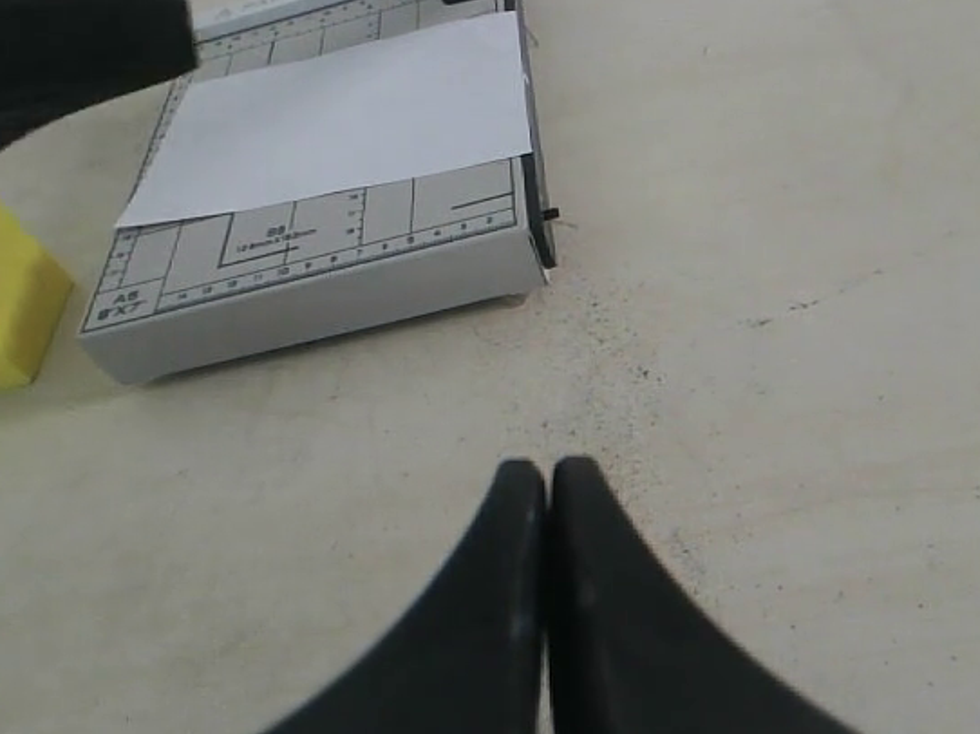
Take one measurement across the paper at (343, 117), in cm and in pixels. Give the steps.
Actual size ~ 17.4 cm
Edges: (155, 155), (522, 82)
Apparent size = sqrt((522 - 155)**2 + (155 - 82)**2) = 374 px
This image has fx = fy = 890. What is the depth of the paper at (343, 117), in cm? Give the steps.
Distance = focal length * actual size / apparent size = 890 * 17.4 / 374 = 41.4 cm
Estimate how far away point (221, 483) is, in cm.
32.3
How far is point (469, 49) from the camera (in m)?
0.41
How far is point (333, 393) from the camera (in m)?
0.34
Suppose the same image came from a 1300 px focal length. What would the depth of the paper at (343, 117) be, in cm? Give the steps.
Distance = focal length * actual size / apparent size = 1300 * 17.4 / 374 = 60.5 cm
